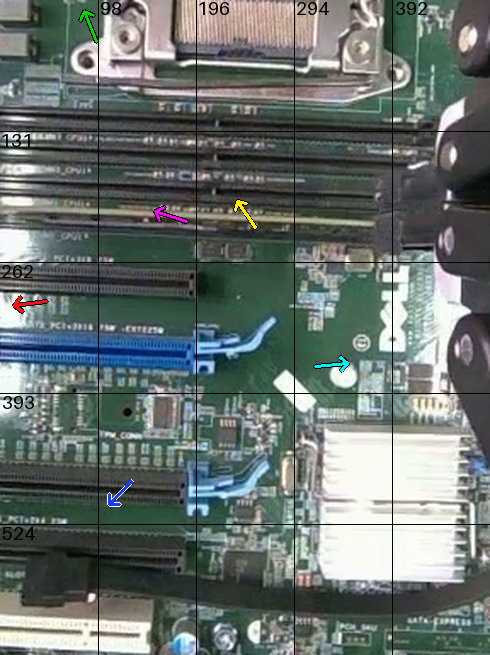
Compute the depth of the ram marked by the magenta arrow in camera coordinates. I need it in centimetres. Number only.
20.0

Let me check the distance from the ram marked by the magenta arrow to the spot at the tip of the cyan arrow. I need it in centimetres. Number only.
7.5

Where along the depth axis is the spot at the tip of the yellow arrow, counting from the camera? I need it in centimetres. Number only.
20.2

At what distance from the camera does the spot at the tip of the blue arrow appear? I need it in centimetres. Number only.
21.0

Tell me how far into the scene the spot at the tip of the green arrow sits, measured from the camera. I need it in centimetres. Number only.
19.5

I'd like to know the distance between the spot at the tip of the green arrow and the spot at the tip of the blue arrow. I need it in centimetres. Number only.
15.3

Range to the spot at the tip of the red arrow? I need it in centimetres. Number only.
20.3

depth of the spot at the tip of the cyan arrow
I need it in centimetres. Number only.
21.0

